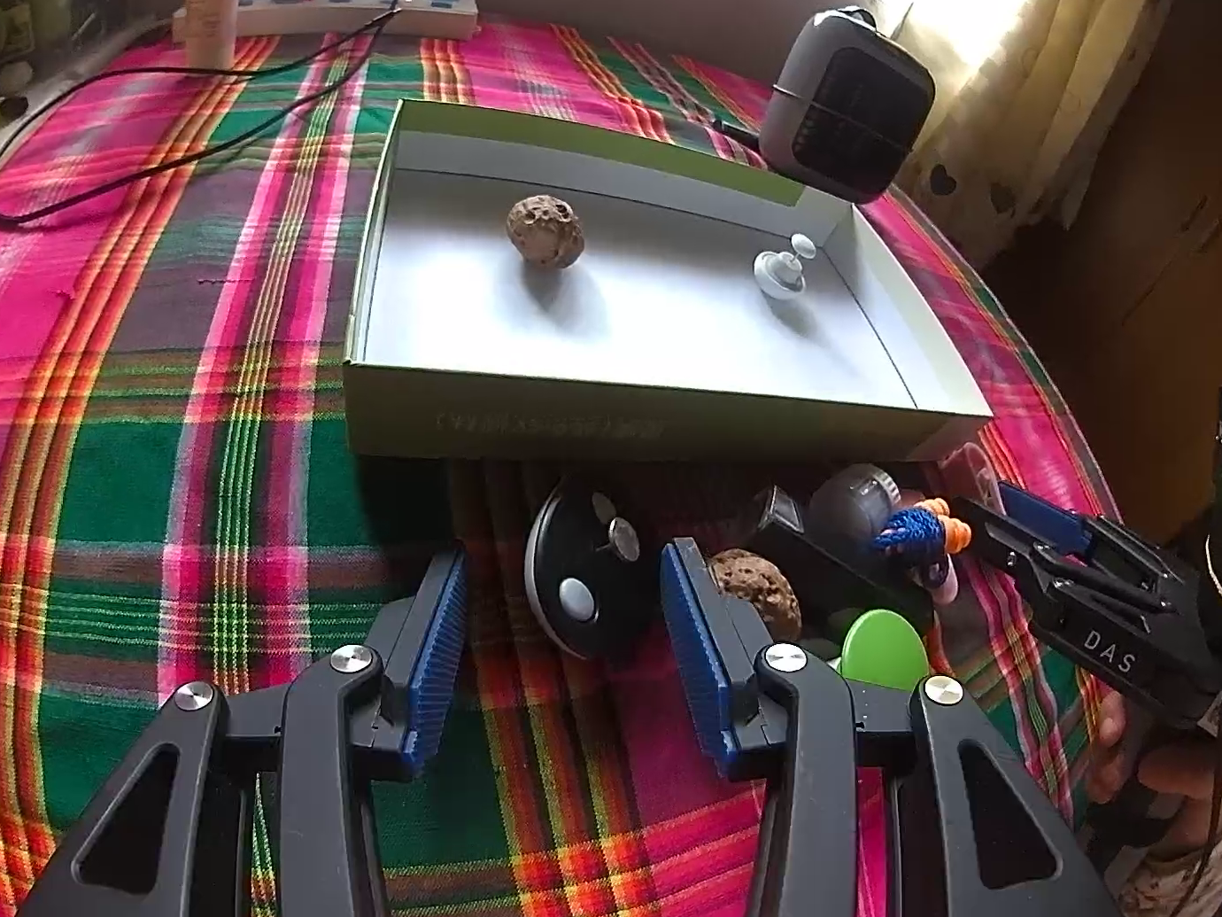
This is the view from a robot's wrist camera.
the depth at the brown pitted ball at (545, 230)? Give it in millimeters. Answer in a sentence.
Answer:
In camera coordinates, the brown pitted ball at (545, 230) has a depth of 176 millimeters.
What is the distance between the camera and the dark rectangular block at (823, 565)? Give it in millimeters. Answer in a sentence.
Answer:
In camera coordinates, the dark rectangular block at (823, 565) has a depth of 125 millimeters.
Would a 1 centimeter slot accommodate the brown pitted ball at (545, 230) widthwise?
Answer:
no
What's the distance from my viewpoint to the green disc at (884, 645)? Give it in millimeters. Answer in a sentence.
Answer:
The green disc at (884, 645) has a depth from the camera of 110 millimeters.
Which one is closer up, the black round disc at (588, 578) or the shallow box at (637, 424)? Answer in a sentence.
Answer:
Between the black round disc at (588, 578) and the shallow box at (637, 424), the lens is nearest to the black round disc.
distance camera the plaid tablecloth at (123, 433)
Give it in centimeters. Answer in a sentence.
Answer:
The camera sees the plaid tablecloth at (123, 433) at a depth of 11.5 centimeters.
